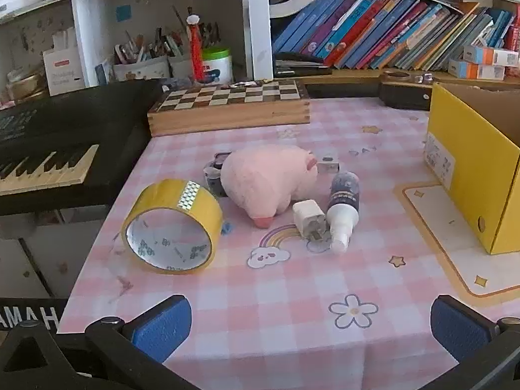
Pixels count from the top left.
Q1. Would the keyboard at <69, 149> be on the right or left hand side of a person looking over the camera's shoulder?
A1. left

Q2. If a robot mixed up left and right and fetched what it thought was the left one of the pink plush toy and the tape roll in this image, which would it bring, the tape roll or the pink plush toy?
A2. the pink plush toy

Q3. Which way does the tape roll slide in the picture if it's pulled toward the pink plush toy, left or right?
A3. right

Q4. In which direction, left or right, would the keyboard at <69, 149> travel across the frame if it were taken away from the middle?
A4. left

